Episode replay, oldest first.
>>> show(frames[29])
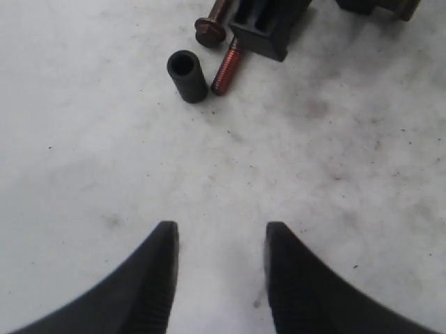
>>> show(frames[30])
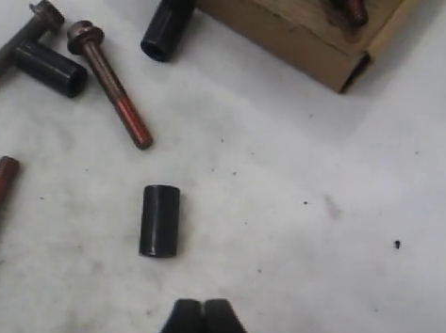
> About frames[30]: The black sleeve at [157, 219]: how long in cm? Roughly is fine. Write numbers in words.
three centimetres
